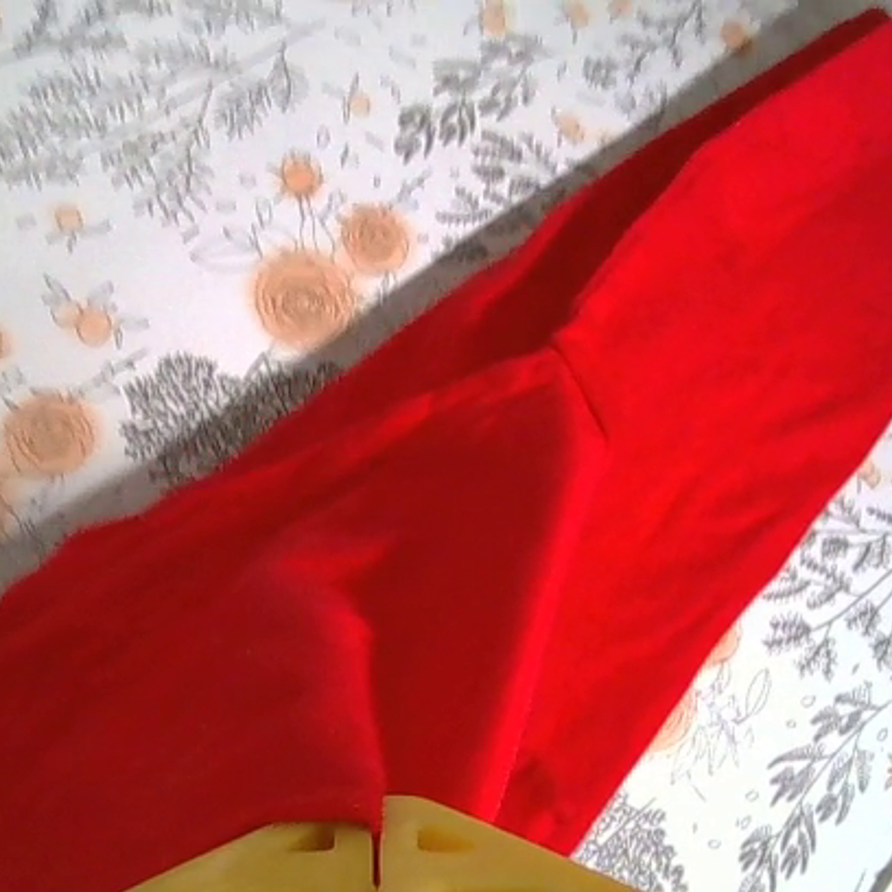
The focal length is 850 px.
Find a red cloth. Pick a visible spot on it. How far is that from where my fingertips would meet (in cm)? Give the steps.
Where the fingertips would meet: at (375, 837), depth ≈ 9.4 cm
Red cloth: at (18, 759), depth ≈ 22.6 cm
Ahead = object depth - fingertip depth = 22.6 - 9.4 = 13.2 cm
Right of the fingertips ≈ -9.3 cm
Down from the fingertips ≈ 2.8 cm
Straight-line distance = √(ahead² + right² + down²) = √(13.2² + (-9.3)² + 2.8²) = 16.4 cm
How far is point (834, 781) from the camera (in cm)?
32.6
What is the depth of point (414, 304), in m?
0.33
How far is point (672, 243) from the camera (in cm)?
34.1
